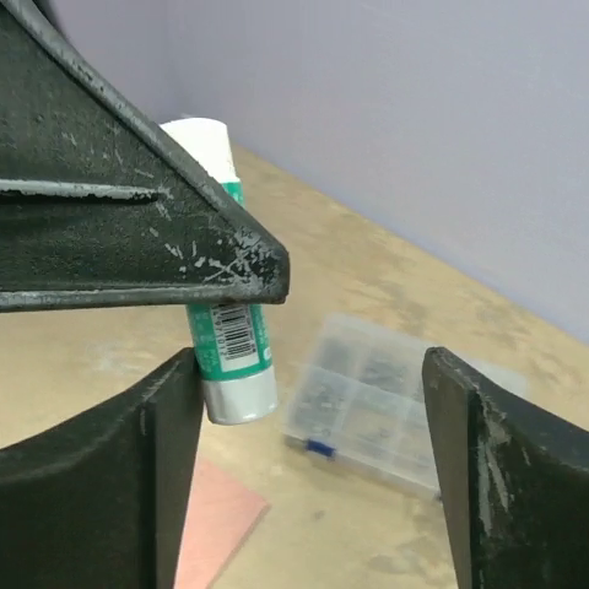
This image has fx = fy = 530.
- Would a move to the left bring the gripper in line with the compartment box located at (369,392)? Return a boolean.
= False
